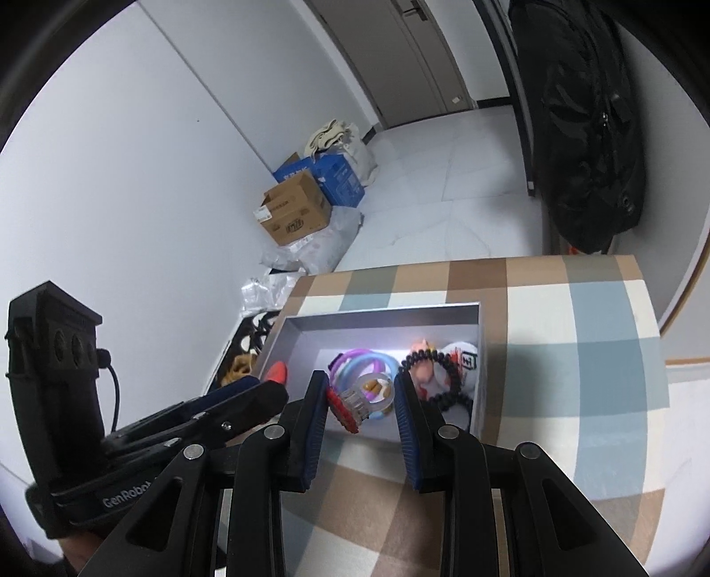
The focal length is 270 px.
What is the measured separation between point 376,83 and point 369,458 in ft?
8.558

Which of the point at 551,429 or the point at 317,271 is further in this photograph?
the point at 317,271

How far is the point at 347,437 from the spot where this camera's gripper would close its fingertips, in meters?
0.124

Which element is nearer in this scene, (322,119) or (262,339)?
(262,339)

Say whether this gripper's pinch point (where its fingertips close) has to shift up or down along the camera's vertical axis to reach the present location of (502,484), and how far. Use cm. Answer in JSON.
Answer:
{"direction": "down", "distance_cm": 1.7}

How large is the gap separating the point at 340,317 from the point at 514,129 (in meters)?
1.807

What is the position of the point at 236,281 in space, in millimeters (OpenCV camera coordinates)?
(-543, -116, 1093)

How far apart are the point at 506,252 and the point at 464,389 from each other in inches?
29.49

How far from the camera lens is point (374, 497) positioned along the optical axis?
0.180 metres

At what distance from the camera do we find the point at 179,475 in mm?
52

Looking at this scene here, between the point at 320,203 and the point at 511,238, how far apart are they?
0.773 meters

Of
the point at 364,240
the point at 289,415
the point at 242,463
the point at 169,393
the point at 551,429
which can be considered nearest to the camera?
the point at 242,463

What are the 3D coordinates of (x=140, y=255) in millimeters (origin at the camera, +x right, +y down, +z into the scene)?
(-790, -189, 725)

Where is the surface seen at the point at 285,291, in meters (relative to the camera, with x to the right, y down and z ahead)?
(-0.316, -0.070, 1.097)

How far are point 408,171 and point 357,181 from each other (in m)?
0.305

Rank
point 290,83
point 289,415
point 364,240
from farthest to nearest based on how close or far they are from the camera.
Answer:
1. point 290,83
2. point 364,240
3. point 289,415

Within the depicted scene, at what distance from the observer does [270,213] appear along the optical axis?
3.507ft

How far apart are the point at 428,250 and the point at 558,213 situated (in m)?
0.609

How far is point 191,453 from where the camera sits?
61 mm

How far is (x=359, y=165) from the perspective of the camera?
140.9 cm

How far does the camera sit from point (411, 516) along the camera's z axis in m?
0.159

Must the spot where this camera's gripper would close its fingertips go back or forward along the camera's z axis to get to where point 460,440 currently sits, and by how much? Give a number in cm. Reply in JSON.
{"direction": "back", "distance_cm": 5.6}

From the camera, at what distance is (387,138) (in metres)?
1.958

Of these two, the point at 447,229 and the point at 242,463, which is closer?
the point at 242,463

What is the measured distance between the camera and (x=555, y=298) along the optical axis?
0.207 metres

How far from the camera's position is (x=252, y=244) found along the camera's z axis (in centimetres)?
115.4

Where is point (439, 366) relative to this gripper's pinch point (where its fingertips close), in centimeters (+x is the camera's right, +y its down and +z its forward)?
(6.3, 1.2, 9.0)
